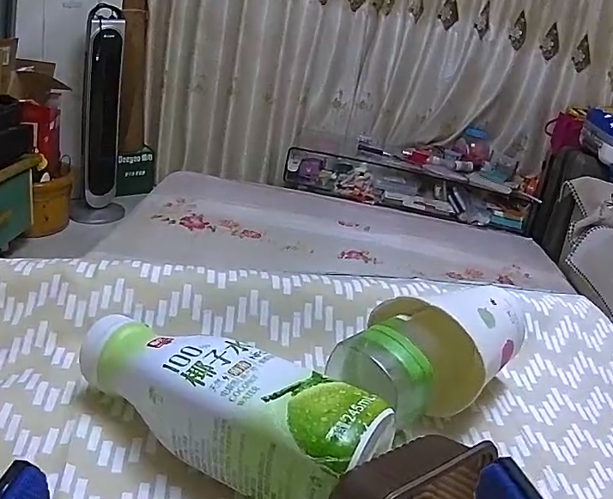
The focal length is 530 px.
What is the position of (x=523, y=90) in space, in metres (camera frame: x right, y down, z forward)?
(1.188, -0.892, 2.638)

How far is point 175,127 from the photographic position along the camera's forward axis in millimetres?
2759

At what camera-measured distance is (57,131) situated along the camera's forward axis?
6.837ft

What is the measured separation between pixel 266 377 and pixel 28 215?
78.08 inches

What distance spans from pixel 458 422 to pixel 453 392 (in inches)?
1.43

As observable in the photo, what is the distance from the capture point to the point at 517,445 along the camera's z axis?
10.62 inches

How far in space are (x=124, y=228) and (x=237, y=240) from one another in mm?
397

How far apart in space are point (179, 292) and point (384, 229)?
189.3cm

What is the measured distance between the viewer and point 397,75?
106.77 inches

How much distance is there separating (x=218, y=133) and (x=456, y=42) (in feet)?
4.472

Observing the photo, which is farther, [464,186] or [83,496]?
[464,186]

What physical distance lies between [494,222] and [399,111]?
79.3 cm

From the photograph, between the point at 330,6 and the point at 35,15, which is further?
the point at 330,6

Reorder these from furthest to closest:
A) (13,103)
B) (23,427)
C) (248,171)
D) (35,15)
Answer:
1. (248,171)
2. (35,15)
3. (13,103)
4. (23,427)

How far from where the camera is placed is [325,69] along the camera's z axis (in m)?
2.716

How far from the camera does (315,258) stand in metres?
1.795

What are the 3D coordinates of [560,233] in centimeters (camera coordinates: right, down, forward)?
(116.4, -10.5, 223.1)

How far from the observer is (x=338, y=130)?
9.237 feet

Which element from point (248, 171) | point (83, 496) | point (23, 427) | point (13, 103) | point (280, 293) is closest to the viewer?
point (83, 496)

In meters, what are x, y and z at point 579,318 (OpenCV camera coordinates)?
(0.228, 0.049, 0.394)

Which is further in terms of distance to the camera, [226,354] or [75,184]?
[75,184]

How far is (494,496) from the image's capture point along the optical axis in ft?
0.311

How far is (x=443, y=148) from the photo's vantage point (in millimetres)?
2707
